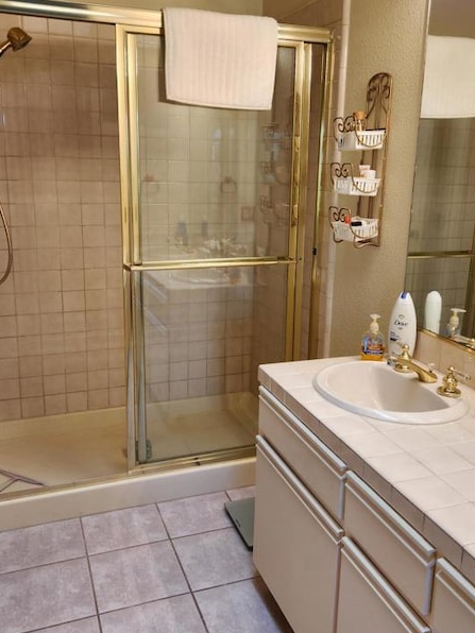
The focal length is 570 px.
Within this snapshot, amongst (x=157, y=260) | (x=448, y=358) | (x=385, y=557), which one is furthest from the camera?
(x=157, y=260)

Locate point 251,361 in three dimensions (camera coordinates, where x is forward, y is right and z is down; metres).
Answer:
(2.85, 0.07, 0.22)

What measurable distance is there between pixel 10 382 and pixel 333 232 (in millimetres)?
1976

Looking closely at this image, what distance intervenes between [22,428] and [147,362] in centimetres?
113

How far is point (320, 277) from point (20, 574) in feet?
5.47

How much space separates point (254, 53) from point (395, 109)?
0.61 meters

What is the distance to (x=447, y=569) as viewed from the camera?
104cm

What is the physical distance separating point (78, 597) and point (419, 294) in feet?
5.24

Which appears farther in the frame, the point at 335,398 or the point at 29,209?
the point at 29,209

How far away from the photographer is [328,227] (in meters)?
2.47

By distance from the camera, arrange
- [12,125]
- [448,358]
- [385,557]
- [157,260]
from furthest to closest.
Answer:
[12,125] > [157,260] > [448,358] > [385,557]

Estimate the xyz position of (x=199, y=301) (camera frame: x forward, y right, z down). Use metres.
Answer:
(2.66, -0.18, -0.07)

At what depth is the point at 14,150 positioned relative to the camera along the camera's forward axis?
9.50ft

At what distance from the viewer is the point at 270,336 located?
9.01 feet

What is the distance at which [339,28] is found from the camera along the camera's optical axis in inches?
88.6

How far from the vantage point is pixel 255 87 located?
86.8 inches

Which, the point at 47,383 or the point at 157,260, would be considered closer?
the point at 157,260

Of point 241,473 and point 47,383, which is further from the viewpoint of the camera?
point 47,383

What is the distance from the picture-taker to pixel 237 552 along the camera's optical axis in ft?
7.49

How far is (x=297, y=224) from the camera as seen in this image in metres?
2.54

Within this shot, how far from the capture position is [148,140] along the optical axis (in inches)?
87.5

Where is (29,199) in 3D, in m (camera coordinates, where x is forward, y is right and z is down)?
(2.97, -1.08, -0.62)

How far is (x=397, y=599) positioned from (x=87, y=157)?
8.42 feet
